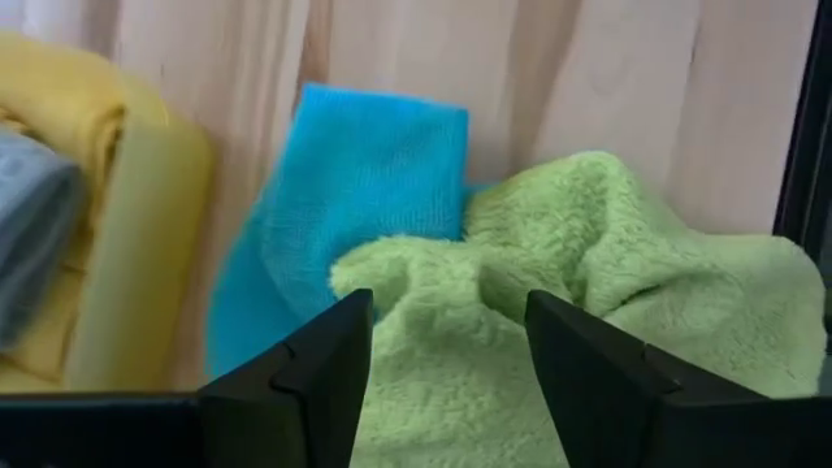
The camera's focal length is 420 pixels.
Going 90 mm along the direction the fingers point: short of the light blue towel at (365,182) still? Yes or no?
no

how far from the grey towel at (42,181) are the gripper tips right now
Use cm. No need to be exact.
12 cm

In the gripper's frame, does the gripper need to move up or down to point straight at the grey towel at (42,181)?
up

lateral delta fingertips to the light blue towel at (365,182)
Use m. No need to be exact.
left by 0.03 m

